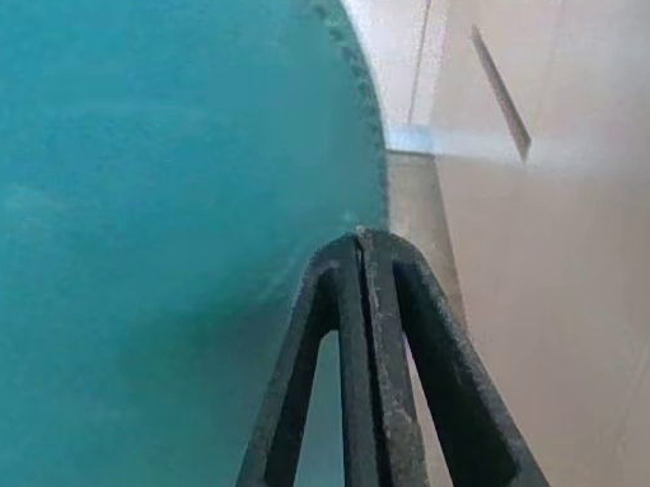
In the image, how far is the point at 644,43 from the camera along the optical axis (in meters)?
0.695

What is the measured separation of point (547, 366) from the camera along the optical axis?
0.845m

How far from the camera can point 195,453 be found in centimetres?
17.6

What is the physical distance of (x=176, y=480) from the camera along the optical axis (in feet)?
0.576

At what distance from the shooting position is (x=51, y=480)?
0.169 meters

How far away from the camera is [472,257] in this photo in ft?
4.362

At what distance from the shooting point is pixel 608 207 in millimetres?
728

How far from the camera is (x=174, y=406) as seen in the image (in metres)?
0.171

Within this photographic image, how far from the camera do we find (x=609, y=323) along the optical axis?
691mm

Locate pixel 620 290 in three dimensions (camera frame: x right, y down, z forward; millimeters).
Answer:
(240, 39, 674)
